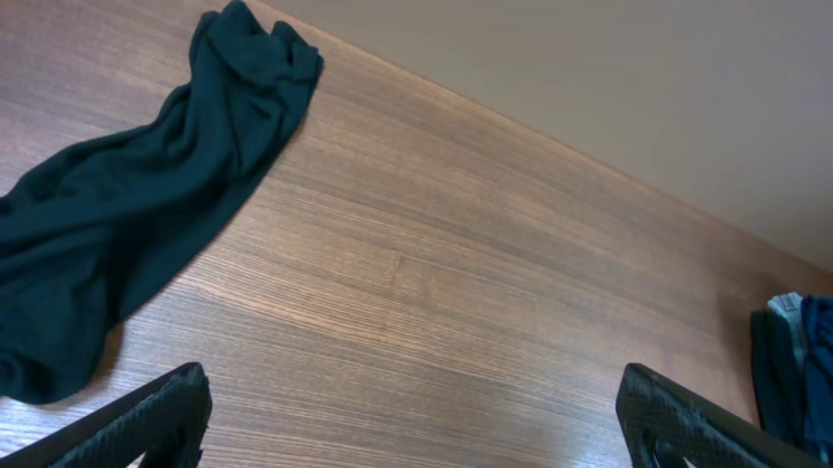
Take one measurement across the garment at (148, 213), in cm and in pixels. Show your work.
True size ≈ 12.3 cm
Opposite edges: (72, 147), (194, 254)
Size in pixels = √((194 - 72)² + (254 - 147)²) = 162 px
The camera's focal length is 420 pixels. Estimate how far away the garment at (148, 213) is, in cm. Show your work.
Depth = focal length · true size / size in pixels = 420 · 12.3 / 162 = 31.9 cm
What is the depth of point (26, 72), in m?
0.37
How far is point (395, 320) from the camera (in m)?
0.41
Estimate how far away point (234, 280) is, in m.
0.36
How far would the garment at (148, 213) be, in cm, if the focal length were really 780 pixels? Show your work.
Depth = focal length · true size / size in pixels = 780 · 12.3 / 162 = 59.2 cm
